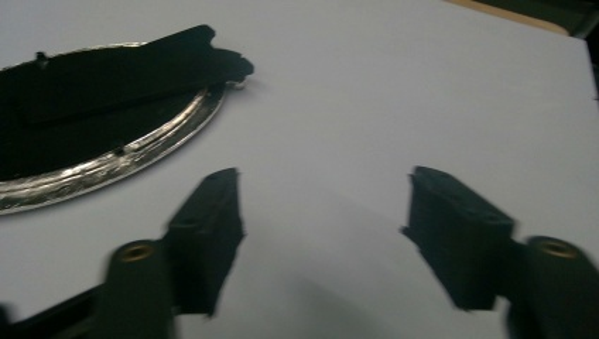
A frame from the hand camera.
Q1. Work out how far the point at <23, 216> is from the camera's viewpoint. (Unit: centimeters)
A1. 13.9 centimeters

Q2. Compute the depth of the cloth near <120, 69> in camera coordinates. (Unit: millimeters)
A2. 199 millimeters

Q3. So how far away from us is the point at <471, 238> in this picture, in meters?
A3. 0.067 meters

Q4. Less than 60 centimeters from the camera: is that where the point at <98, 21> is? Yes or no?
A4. Yes

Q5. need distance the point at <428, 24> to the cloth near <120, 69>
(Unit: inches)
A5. 11.9 inches

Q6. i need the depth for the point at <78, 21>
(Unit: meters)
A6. 0.251 meters

